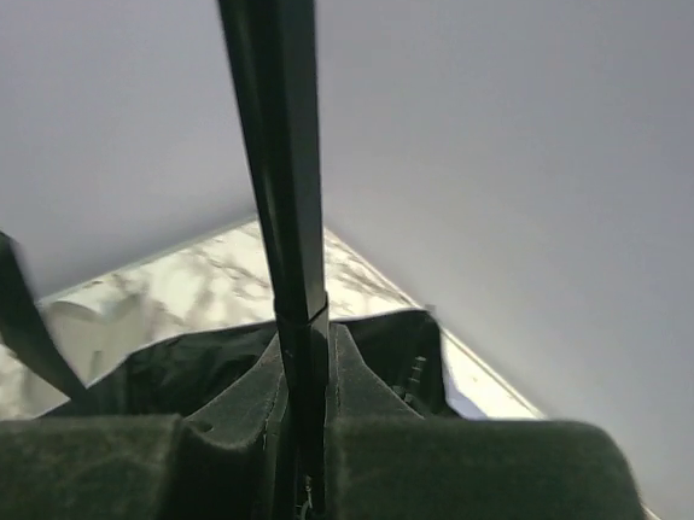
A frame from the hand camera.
Query: Can you tell me which is farther away, the spot at pixel x=682, y=65 or the spot at pixel x=39, y=74?
1) the spot at pixel x=682, y=65
2) the spot at pixel x=39, y=74
Result: 2
Query: Can you tell me which is farther away, the spot at pixel x=91, y=40 or the spot at pixel x=9, y=287?
1) the spot at pixel x=9, y=287
2) the spot at pixel x=91, y=40
Result: 2
Query: Can you tell me which is farther away, the spot at pixel x=343, y=180 or the spot at pixel x=571, y=170?
1) the spot at pixel x=571, y=170
2) the spot at pixel x=343, y=180
Result: 2
Query: What's the camera depth reading for the spot at pixel x=429, y=432?
1) 5.8 centimetres
2) 1.9 centimetres
3) 1.1 centimetres
4) 3.3 centimetres
Result: 4
